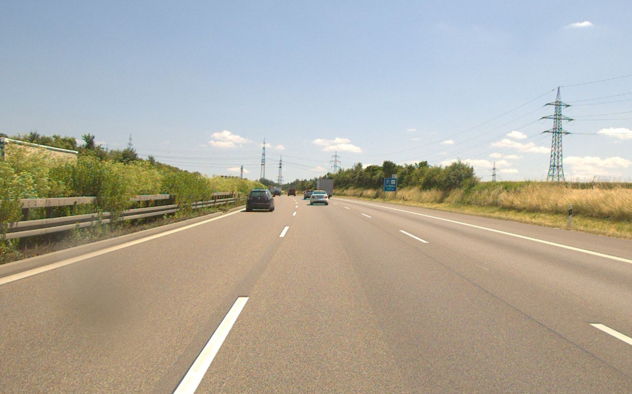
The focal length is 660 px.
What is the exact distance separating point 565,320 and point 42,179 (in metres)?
12.2

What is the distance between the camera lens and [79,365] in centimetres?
572

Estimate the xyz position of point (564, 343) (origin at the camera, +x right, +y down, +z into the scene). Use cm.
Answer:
(251, 141, 663)

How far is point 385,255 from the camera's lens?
50.4 feet

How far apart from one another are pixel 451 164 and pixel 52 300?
67081 mm

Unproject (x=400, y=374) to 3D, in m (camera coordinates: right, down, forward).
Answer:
(0.70, 1.40, 5.48)

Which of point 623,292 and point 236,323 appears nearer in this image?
point 236,323

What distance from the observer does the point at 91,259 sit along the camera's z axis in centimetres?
1387

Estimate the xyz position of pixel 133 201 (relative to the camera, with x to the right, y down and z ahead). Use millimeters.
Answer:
(-5639, 147, 20704)

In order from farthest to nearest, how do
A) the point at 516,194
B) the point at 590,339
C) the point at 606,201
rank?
the point at 516,194 → the point at 606,201 → the point at 590,339

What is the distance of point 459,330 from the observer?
7267 mm

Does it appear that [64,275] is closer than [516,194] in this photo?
Yes

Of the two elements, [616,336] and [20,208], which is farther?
[20,208]

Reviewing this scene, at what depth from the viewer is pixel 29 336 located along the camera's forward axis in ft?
21.8

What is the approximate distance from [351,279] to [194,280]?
2.61m

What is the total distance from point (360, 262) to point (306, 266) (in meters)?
1.44

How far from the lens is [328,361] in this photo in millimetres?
5865

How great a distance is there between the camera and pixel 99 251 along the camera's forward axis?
1558cm

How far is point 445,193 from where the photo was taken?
71.6 meters

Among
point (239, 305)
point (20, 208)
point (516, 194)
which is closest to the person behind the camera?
point (239, 305)

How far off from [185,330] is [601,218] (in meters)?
29.0

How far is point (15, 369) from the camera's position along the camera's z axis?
5.57 metres

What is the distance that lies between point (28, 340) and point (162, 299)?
263 centimetres
